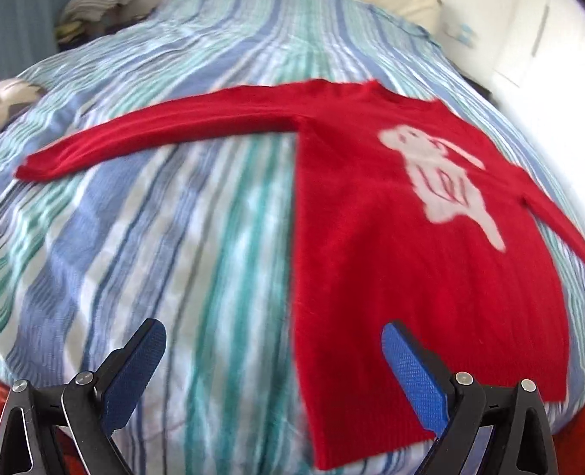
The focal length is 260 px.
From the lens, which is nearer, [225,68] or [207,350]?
[207,350]

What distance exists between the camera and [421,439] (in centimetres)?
11.9

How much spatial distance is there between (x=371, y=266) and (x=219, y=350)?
0.115 m

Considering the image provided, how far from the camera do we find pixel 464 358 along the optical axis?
0.153 m

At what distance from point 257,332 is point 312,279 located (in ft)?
0.157

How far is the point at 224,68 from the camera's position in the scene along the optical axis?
389 millimetres

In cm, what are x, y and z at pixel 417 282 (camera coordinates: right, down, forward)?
(9.5, 3.3, 18.3)

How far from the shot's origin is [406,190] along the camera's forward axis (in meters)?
0.243

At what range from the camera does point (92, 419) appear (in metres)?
0.039

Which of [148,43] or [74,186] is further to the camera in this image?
[148,43]

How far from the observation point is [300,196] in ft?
0.688

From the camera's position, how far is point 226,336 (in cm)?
14.6

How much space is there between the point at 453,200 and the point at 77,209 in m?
0.369

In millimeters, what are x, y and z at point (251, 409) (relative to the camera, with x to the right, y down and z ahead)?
(-22, 96, 125)

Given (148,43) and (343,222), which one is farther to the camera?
(148,43)

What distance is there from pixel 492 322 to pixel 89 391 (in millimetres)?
256

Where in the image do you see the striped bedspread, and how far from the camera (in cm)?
[146,240], 16.6 cm

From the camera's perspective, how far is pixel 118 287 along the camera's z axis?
13.9 centimetres

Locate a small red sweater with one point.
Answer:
[404, 262]
